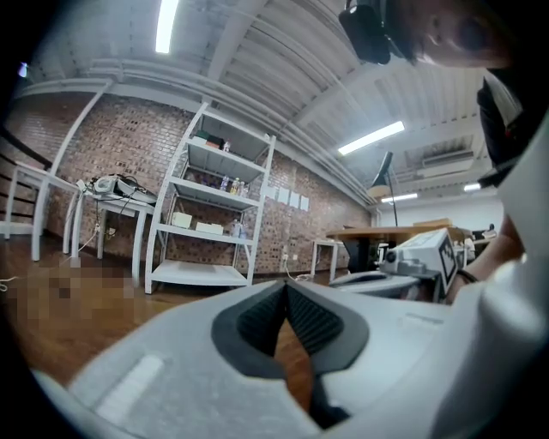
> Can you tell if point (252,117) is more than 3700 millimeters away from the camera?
no
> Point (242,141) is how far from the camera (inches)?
about 57.8 inches
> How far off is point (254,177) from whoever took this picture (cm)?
about 160.8 centimeters
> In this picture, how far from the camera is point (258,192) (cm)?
about 197.2 centimeters
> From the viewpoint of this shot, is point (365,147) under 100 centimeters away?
no
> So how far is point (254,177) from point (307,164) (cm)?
about 152.8 centimeters
